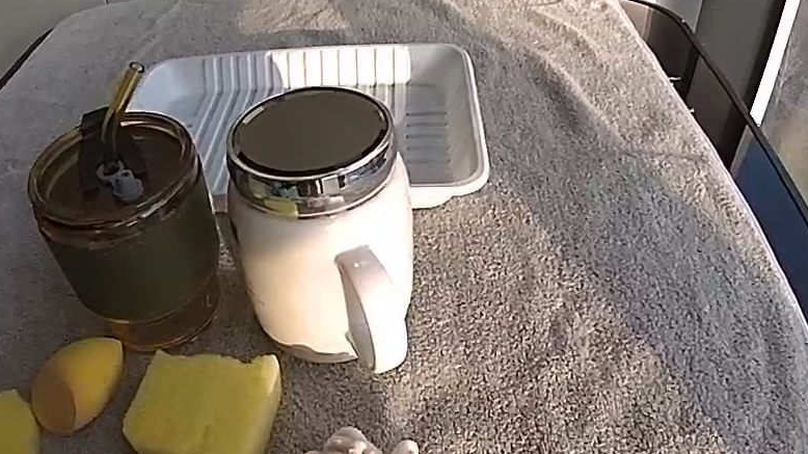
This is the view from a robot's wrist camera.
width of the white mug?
~8.2cm
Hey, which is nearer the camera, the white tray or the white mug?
The white mug
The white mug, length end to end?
~13.4cm
